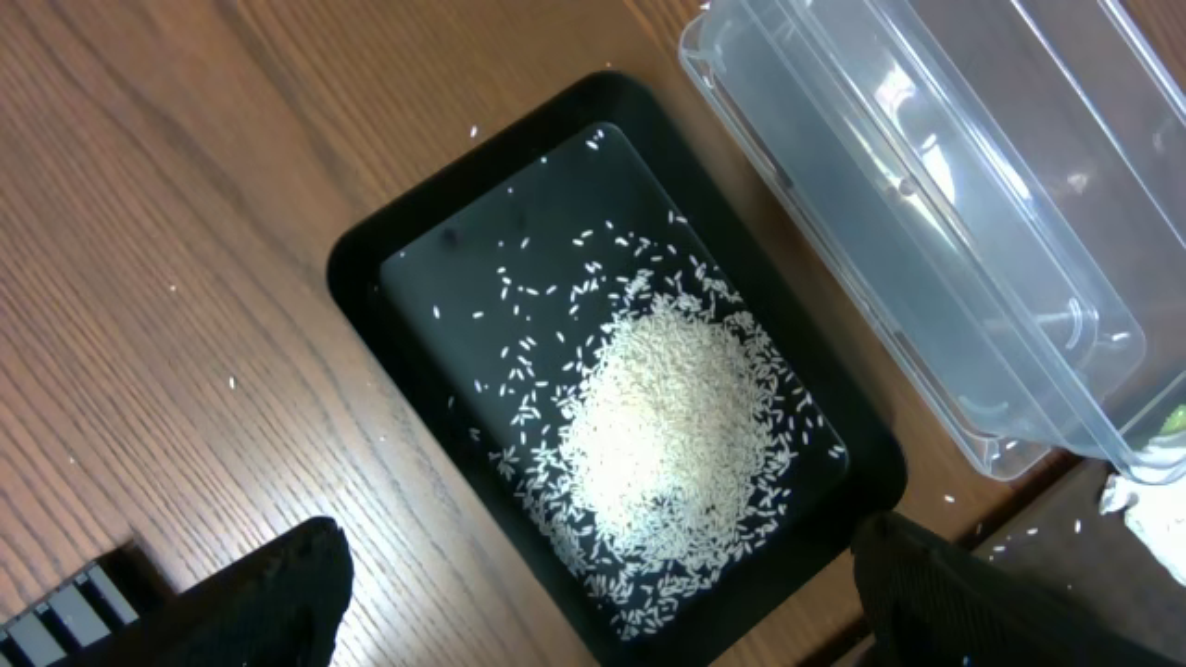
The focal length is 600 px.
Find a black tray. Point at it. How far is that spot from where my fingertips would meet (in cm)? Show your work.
Where the fingertips would meet: pixel (592, 548), depth ≈ 9.5 cm
Black tray: pixel (504, 197), depth ≈ 33.0 cm
Forward = object depth - fingertip depth = 33.0 - 9.5 = 23.5 cm
Right of the fingertips ≈ -5.0 cm
Down from the fingertips ≈ -10.9 cm
Straight-line distance = √(forward² + right² + down²) = √(23.5² + (-5.0)² + (-10.9)²) = 26.4 cm
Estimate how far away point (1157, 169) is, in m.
0.292
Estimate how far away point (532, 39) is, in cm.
34.0
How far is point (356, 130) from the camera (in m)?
0.325
